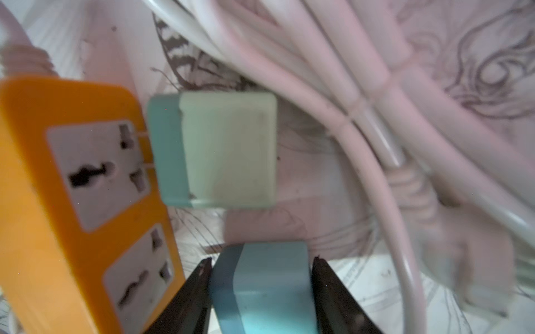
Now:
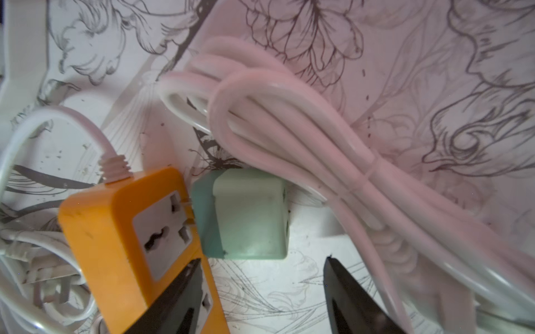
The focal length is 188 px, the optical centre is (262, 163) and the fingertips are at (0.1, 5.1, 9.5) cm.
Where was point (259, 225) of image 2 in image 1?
[243, 156]
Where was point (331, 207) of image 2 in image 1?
[337, 137]
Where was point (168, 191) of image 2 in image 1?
[116, 117]
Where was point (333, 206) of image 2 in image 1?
[341, 131]
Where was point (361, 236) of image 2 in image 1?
[375, 172]
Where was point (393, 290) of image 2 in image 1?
[408, 246]
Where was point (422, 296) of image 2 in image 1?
[441, 248]
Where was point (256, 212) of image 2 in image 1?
[241, 138]
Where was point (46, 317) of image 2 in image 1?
out of view
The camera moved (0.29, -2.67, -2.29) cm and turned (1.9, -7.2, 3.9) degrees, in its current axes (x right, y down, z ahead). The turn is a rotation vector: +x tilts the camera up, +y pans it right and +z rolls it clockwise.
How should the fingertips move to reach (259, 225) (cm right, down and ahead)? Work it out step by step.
In image 1: (243, 156)
Lens distortion: small
With the camera's turn undone = (243, 156) rotated by (-1.9, 7.2, -3.9) degrees = (266, 163)
Disparity in y = 163 - 225 = -62 px
Pixels from centre = 163 - 163 = 0 px
Depth = (focal length * move down - pixels from centre * move ahead) / disparity = (188 * (-2.67) - 0 * (-2.29)) / (-62) = (-501.96 - 0) / (-62) = -501.96 / (-62) = 8.1 cm
Right of the camera ~ -0.1 cm
Down from the camera ~ 2.5 cm
From the fingertips = (right, down, depth) - fingertips = (-0.1, 2.5, 8.1) - (0.1, 5.1, 9.5) = (-0.2, -2.6, -1.4) cm
Between the fingers? no
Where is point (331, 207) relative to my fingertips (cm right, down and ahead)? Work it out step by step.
In image 1: (337, 137)
Lens distortion: small
With the camera's turn undone = (337, 137) rotated by (-1.9, 7.2, -3.9) degrees = (364, 136)
Disparity in y = 136 - 207 = -71 px
Pixels from centre = 136 - 163 = -27 px
Depth = (focal length * move down - pixels from centre * move ahead) / disparity = (188 * (-2.67) - (-27) * (-2.29)) / (-71) = (-501.96 - 61.83) / (-71) = -563.79 / (-71) = 7.9 cm
Right of the camera ~ 2.9 cm
Down from the camera ~ 1.7 cm
From the fingertips = (right, down, depth) - fingertips = (2.9, 1.7, 7.9) - (0.1, 5.1, 9.5) = (2.8, -3.4, -1.6) cm
Between the fingers? no
